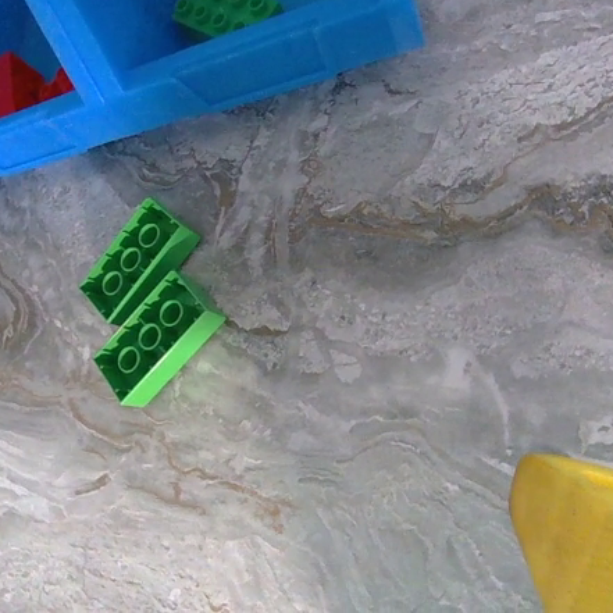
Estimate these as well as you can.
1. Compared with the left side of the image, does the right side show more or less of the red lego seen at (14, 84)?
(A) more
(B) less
B
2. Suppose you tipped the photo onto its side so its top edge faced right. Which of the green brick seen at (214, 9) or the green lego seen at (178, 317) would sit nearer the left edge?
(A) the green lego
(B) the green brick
A
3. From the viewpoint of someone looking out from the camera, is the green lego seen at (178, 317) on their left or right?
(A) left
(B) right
A
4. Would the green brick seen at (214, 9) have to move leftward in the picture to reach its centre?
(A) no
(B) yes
A
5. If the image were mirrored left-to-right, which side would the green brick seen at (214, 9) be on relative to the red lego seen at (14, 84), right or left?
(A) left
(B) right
A
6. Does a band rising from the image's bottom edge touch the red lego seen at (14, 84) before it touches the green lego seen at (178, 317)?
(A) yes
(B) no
B
